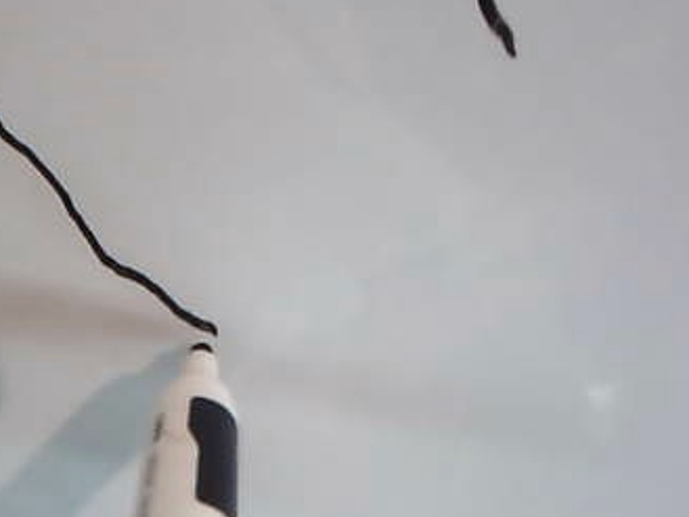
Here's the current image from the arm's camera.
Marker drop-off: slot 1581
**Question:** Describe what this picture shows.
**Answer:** A white marker with a dark patch on its side points at the end of a wavy black line on a pale surface, with another short black stroke near the top.

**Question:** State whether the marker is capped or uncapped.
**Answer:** Uncapped

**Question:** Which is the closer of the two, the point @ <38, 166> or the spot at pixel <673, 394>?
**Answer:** the spot at pixel <673, 394>

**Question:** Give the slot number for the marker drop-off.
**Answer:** The marker drop-off is slot 1581.

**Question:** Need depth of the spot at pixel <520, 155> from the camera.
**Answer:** 15 centimeters

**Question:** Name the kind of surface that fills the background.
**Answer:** A smooth, pale grey-white surface

